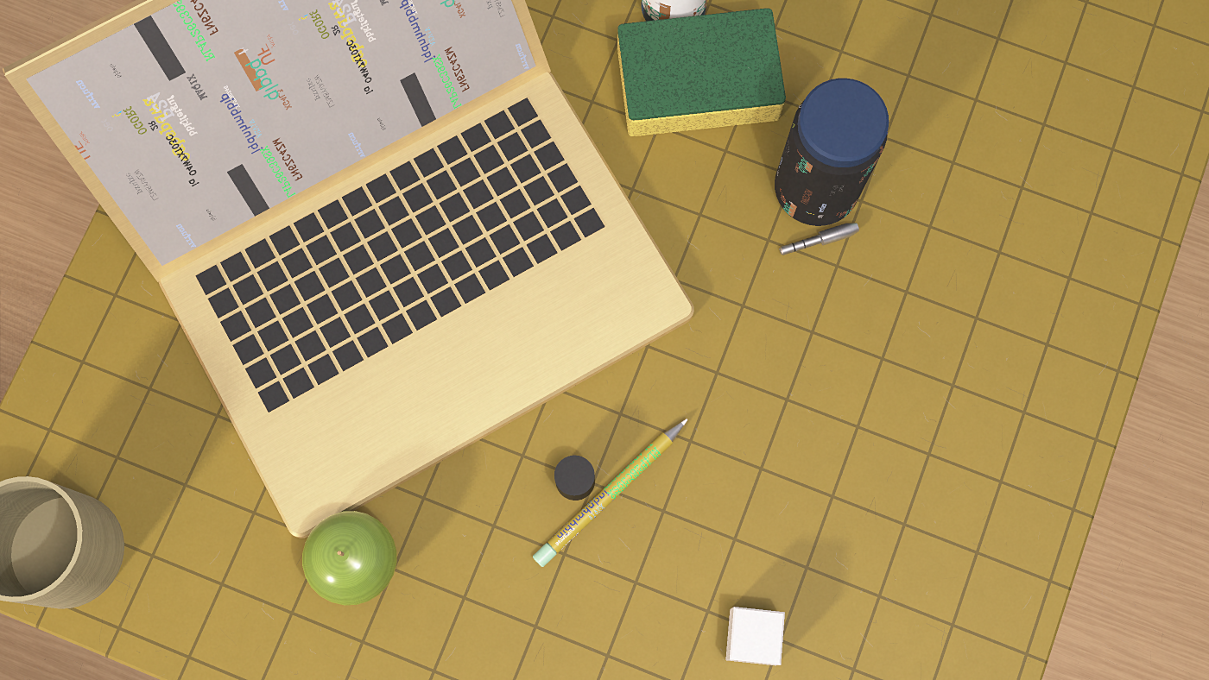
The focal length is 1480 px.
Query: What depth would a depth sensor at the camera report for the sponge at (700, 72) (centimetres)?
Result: 102.9
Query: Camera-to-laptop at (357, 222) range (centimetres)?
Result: 103.1
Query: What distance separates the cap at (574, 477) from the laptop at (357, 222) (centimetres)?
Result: 23.7
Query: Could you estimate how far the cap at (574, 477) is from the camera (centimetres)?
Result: 97.5
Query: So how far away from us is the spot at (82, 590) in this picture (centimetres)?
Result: 95.0
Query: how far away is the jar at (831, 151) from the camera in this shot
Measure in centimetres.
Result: 91.6
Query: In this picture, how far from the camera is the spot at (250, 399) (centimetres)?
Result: 100.3
